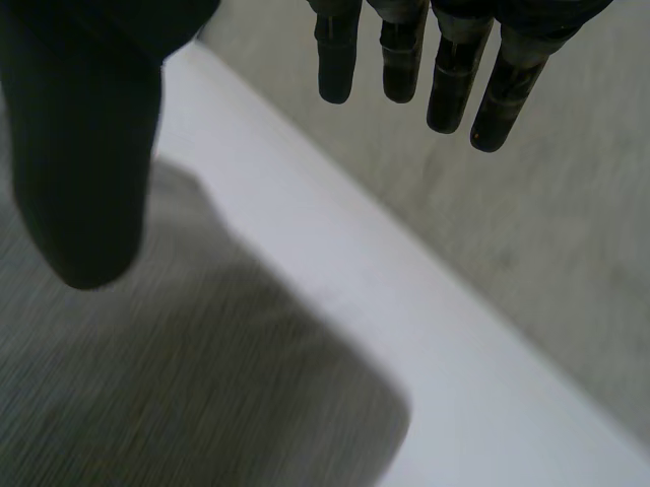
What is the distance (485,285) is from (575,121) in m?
0.267

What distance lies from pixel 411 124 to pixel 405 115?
1.9 cm

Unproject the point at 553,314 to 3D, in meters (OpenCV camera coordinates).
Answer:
(0.345, 0.110, 0.591)

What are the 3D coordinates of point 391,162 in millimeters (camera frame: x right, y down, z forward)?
(121, -134, 692)

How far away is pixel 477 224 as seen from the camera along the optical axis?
632 millimetres

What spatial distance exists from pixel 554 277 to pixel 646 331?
0.422ft

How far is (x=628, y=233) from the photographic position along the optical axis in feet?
1.752

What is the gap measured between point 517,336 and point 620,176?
0.848ft

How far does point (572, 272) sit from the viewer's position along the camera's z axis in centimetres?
57.3

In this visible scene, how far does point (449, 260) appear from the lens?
64.5cm

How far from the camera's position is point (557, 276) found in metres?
0.583

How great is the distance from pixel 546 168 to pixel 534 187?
30 millimetres

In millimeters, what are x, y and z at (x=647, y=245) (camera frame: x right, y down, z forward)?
(432, 6, 525)

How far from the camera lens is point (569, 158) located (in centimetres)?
55.8

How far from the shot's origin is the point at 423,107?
2.144 ft

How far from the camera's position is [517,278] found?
0.611m

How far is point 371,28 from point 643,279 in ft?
1.843

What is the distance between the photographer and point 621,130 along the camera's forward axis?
1.722 ft
